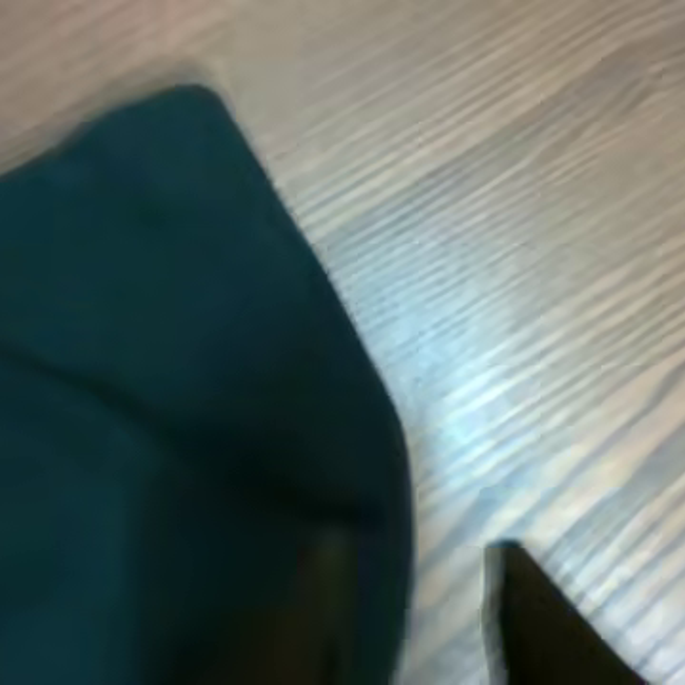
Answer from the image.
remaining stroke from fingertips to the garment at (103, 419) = 3.4 in
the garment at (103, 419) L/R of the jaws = left
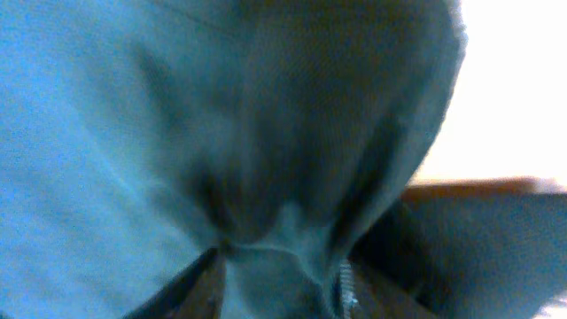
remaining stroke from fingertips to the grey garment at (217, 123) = 0.9 in
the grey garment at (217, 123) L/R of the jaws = left
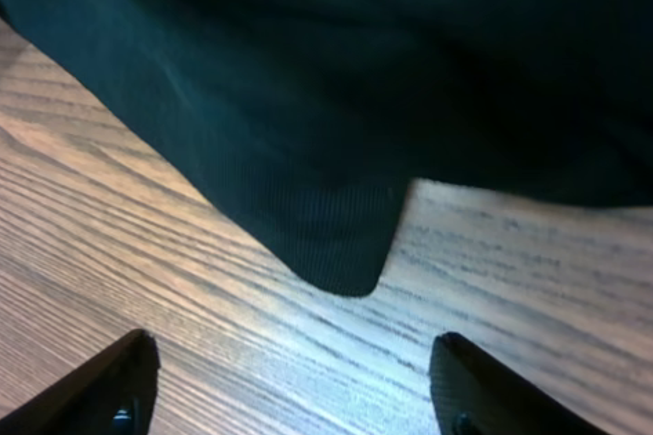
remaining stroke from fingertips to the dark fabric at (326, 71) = 2.3 in
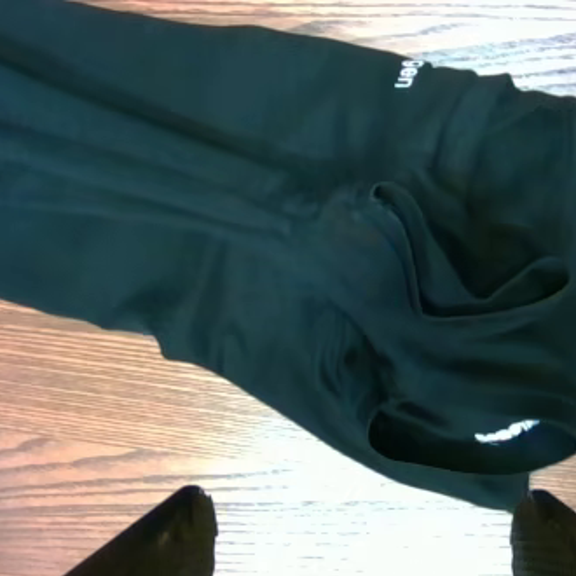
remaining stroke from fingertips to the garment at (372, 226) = 9.7 in
